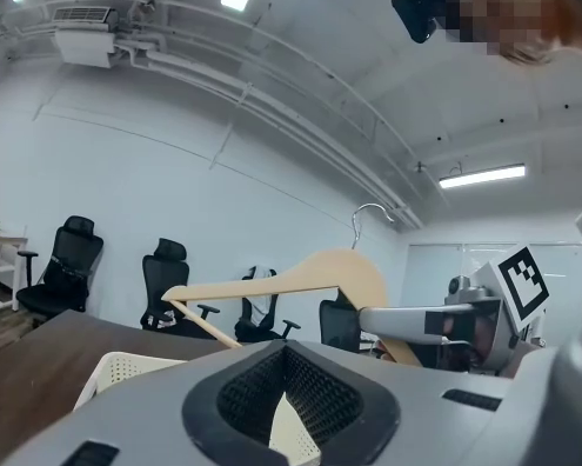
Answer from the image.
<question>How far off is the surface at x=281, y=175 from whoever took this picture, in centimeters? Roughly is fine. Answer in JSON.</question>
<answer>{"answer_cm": 238}</answer>
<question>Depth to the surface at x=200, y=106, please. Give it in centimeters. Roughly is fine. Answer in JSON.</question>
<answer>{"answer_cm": 190}</answer>
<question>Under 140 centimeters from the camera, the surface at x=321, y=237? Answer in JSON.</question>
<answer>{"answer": false}</answer>
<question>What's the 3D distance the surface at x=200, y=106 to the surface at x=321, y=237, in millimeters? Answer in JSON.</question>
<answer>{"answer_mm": 2417}</answer>
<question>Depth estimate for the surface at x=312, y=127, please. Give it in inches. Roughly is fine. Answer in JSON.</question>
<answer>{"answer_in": 76}</answer>
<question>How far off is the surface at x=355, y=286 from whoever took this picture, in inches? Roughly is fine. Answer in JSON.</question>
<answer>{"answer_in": 7}</answer>
